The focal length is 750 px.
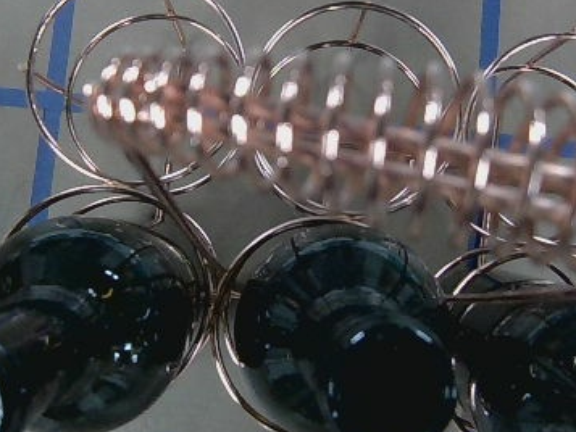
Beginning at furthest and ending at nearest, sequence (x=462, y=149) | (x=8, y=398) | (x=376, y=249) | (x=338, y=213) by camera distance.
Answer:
(x=338, y=213)
(x=376, y=249)
(x=8, y=398)
(x=462, y=149)

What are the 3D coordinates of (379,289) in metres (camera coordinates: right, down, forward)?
(0.027, 0.022, 0.222)

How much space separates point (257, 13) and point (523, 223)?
0.34 m

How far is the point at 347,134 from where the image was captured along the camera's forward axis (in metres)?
0.09

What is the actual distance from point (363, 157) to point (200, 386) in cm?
33.1

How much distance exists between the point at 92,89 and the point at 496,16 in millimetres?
358

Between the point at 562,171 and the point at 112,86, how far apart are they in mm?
56

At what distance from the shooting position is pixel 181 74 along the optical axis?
0.09 m

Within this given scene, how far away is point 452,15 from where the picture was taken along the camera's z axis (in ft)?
1.34

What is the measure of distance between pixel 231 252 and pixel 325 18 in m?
0.14

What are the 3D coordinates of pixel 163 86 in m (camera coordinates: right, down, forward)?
(-0.015, -0.016, 0.092)

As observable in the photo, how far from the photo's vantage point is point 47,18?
385mm

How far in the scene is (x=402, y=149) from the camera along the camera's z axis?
0.290 feet

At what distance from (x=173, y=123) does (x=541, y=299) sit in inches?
7.72

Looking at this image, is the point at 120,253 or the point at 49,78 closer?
the point at 120,253

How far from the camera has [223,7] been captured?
40.8 centimetres

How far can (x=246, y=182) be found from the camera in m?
0.41

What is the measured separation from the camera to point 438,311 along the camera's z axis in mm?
235

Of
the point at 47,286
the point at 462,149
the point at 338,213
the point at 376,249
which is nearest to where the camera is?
the point at 462,149

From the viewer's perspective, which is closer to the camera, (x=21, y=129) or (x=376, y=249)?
(x=376, y=249)

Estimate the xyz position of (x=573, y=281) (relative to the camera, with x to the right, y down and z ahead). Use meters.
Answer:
(0.153, 0.035, 0.398)

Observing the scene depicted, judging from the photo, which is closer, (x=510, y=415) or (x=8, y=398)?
(x=8, y=398)

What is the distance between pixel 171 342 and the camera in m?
0.24
